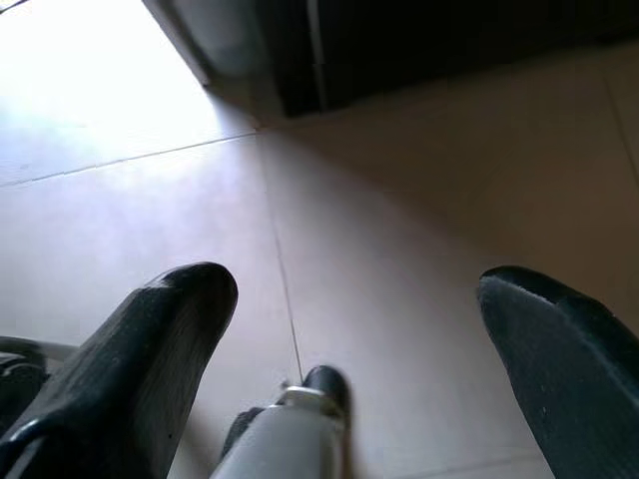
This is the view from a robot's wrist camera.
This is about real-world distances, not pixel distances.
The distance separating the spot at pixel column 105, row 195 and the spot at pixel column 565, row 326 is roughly 77.0 cm.
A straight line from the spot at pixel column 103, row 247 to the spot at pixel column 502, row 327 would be 73.4 cm long.
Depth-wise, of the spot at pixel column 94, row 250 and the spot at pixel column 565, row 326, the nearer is the spot at pixel column 565, row 326.
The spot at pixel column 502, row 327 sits 9.2 cm from the camera.
